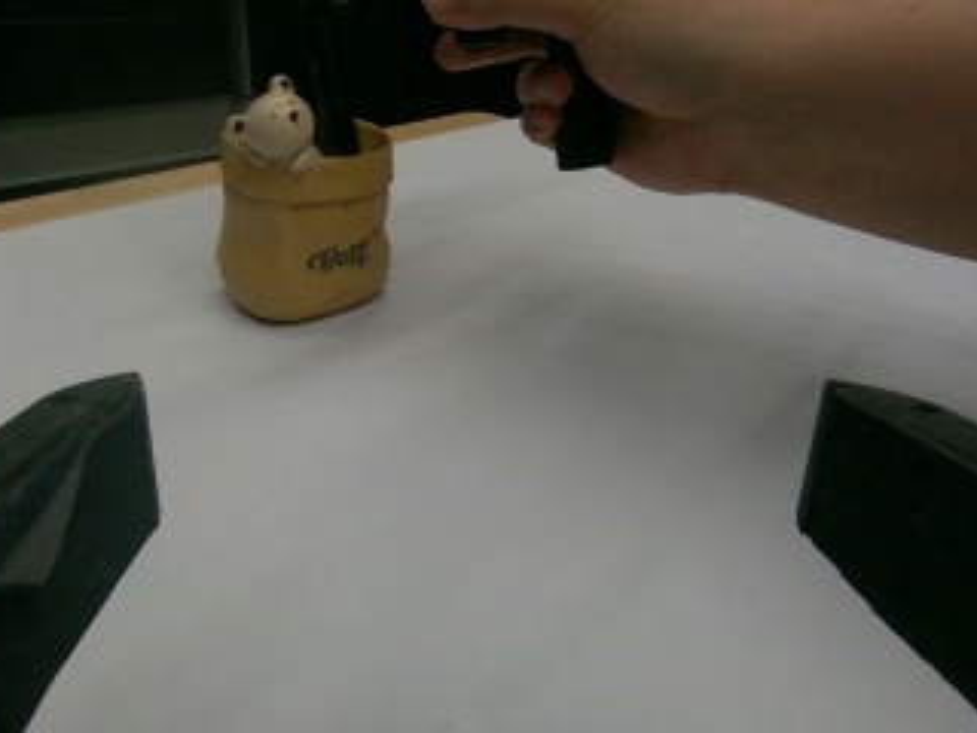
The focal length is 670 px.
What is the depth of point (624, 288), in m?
0.371
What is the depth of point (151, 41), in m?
1.586
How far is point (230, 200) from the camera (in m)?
0.294
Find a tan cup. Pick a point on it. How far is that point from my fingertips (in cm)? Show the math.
Where the fingertips would meet: at (466, 411), depth: about 11.4 cm
Tan cup: at (303, 255), depth: about 29.4 cm
Forward = object depth - fingertip depth = 29.4 - 11.4 = 18.0 cm
Right of the fingertips: about -5.7 cm
Down from the fingertips: about -5.7 cm
Straight-line distance = sqrt(forward^2 + right^2 + down^2) = sqrt(18.0^2 + (-5.7)^2 + (-5.7)^2) = 19.7 cm
